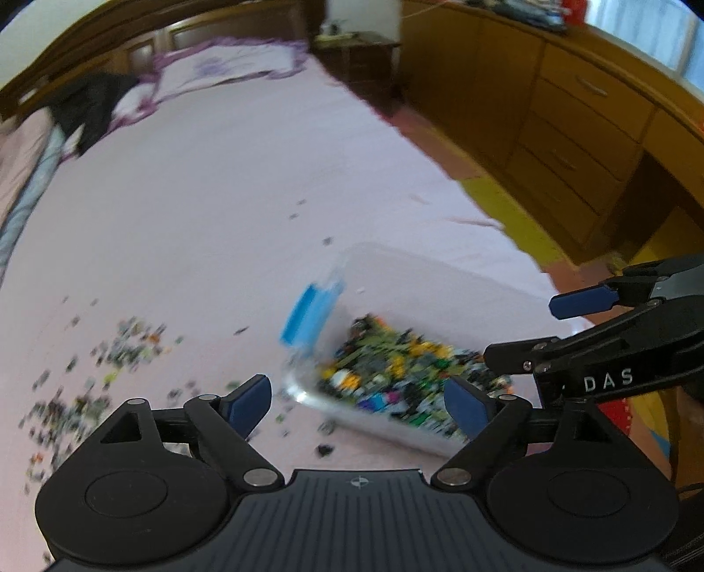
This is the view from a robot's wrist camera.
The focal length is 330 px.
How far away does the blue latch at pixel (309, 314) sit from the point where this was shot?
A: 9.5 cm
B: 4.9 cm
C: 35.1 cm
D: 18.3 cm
C
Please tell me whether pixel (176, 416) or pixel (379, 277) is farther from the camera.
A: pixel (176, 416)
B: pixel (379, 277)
B
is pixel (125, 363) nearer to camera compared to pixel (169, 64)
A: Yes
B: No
A
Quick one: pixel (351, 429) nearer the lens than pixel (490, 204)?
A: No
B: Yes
B
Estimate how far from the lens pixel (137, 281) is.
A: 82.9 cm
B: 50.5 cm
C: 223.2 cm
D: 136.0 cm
B
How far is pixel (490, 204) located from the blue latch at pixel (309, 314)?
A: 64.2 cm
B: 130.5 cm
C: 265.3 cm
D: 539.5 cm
B
